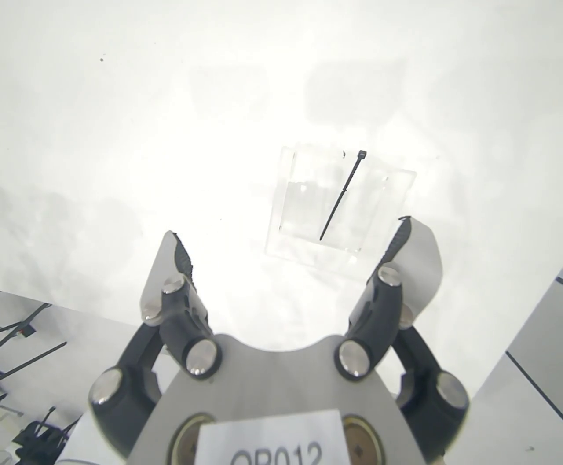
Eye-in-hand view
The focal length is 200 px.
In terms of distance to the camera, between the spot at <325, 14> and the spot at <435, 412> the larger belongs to the spot at <325, 14>.
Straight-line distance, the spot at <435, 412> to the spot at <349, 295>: seven inches.
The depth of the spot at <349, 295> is nine inches.
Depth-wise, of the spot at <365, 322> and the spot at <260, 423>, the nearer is the spot at <260, 423>.
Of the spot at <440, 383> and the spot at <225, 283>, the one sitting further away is the spot at <225, 283>.
